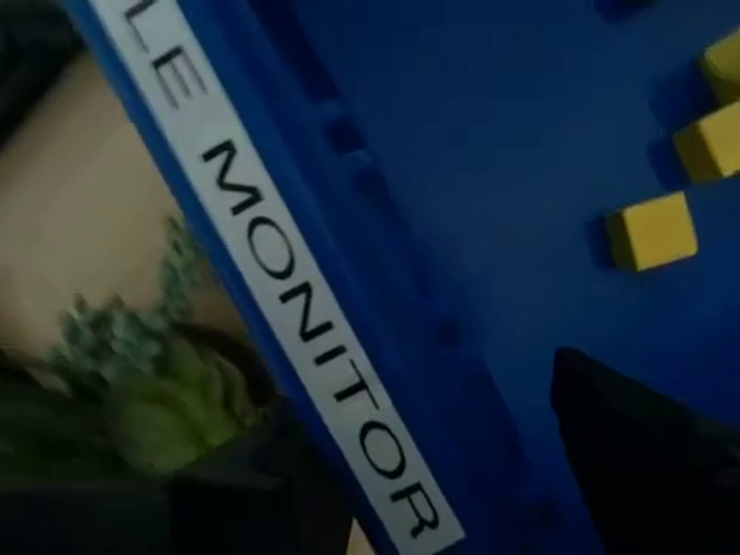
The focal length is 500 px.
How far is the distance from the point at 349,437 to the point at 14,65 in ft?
0.992

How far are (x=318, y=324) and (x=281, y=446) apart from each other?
16 mm

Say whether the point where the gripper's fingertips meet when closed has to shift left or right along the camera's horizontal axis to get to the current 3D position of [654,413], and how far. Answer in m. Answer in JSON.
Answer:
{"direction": "right", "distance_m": 0.020}

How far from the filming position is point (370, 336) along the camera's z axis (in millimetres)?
70

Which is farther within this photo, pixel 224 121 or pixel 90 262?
pixel 90 262

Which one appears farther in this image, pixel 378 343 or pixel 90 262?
pixel 90 262

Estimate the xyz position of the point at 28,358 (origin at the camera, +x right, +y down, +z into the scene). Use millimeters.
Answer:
(-193, 46, 302)

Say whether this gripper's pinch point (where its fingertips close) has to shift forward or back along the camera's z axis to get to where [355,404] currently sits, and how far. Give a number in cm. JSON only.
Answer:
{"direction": "back", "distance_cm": 3.7}

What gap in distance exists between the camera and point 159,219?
284mm

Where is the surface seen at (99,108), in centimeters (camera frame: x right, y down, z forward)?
(-14.4, -9.0, 28.2)

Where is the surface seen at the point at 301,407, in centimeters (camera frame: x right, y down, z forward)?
(-1.0, 1.8, 7.2)

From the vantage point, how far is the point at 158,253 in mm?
286

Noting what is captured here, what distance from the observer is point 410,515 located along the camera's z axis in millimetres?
72

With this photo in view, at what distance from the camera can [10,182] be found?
11.61 inches

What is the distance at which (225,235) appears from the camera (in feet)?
0.228

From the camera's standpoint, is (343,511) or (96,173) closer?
(343,511)

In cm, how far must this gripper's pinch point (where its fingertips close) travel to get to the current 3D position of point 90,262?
25.5

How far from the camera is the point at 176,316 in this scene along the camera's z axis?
27.8 cm

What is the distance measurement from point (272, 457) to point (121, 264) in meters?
0.261

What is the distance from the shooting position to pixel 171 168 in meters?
0.069

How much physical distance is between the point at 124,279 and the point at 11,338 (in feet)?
0.251

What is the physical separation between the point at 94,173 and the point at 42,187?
0.032 m

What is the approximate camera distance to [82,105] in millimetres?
283

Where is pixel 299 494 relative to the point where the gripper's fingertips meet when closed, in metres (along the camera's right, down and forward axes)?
(-0.030, 0.006, -0.048)
